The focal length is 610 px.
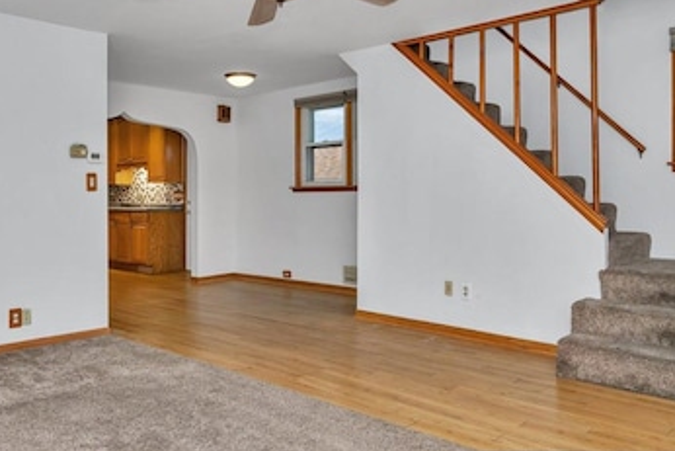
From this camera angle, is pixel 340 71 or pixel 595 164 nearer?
pixel 595 164

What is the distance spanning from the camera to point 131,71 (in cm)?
614

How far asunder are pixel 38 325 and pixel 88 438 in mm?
2057

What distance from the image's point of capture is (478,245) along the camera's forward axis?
499cm

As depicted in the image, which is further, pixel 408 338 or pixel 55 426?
pixel 408 338

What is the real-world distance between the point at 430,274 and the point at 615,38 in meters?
2.33

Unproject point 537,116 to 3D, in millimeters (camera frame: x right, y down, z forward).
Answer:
(1671, -931, 5457)

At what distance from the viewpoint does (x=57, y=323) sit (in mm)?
4475

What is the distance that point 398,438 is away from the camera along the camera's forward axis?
285 cm

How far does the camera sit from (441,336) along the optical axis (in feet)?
16.6

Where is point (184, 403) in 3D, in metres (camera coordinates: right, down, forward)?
(-0.83, 0.96, 3.19)

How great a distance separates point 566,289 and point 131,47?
401cm

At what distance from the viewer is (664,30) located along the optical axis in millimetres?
4868

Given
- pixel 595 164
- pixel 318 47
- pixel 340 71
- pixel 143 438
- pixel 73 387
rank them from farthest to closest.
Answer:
1. pixel 340 71
2. pixel 318 47
3. pixel 595 164
4. pixel 73 387
5. pixel 143 438

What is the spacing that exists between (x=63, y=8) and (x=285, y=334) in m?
2.98

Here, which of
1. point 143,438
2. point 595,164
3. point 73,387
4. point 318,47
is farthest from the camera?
point 318,47

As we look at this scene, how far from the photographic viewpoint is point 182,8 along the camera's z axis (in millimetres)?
4101

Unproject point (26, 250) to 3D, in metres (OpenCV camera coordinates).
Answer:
(-2.33, 0.19, 4.26)

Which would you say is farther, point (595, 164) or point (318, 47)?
point (318, 47)

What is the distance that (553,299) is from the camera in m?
4.62

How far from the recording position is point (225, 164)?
26.1 feet

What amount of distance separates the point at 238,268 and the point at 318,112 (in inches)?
94.1

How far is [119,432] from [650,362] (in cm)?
292
